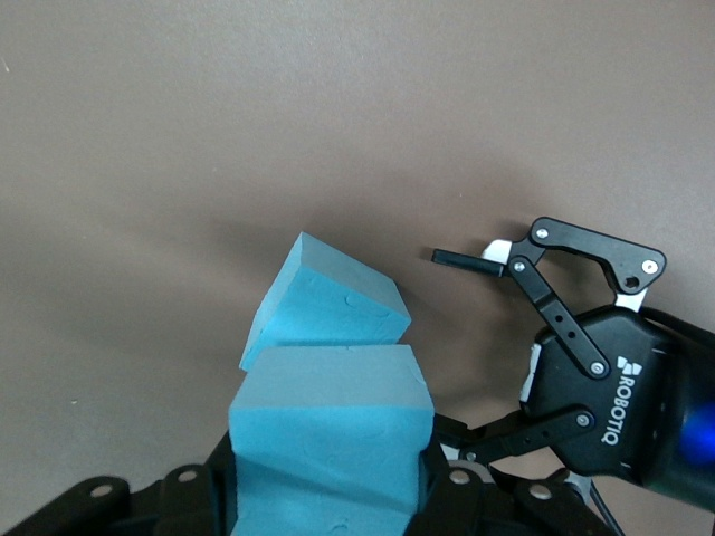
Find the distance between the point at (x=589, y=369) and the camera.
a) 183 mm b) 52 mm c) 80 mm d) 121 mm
a
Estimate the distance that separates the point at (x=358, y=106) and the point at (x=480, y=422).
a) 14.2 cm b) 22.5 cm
b
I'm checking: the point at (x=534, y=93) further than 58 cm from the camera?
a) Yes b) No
b
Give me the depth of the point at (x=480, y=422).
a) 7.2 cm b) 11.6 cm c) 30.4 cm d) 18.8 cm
c
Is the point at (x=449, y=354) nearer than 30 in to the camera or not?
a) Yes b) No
a
